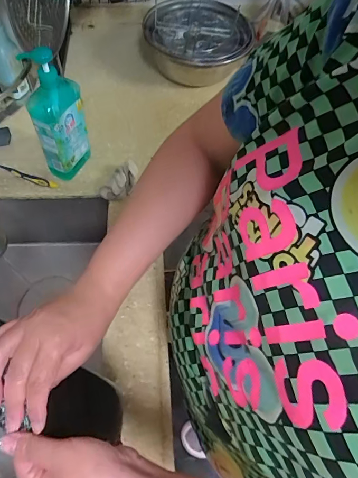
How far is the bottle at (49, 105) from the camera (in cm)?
66.0
